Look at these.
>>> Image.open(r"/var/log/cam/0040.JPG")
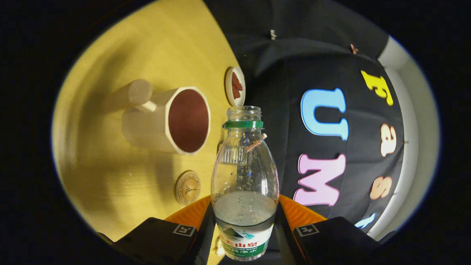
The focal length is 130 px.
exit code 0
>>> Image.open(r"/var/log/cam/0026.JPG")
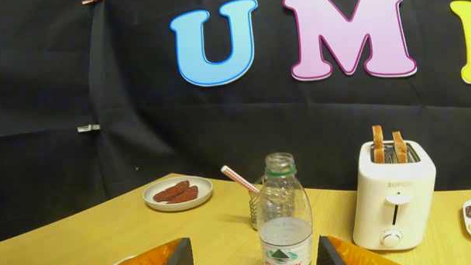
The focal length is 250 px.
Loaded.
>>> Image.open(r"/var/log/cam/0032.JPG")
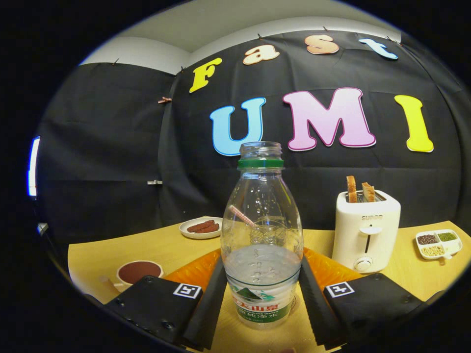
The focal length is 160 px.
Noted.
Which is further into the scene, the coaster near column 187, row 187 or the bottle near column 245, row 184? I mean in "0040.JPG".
I think the coaster.
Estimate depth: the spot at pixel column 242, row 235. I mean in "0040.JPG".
It's about 8 centimetres away.
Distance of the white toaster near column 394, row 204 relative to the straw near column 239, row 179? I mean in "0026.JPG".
Close to 25 centimetres.
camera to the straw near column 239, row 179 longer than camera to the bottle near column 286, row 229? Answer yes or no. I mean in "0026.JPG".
Yes
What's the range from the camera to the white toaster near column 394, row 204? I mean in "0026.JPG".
Looks like 27 centimetres.
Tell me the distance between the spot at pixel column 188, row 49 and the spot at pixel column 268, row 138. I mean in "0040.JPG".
It comes to 56 centimetres.
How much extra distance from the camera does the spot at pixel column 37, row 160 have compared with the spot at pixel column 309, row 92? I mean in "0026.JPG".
Around 15 centimetres, I think.
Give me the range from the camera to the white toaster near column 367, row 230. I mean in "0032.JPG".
16 centimetres or so.
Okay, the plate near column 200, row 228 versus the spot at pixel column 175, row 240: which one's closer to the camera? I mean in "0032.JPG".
the spot at pixel column 175, row 240
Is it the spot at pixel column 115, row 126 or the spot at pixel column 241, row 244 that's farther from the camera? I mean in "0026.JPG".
I'd go with the spot at pixel column 115, row 126.
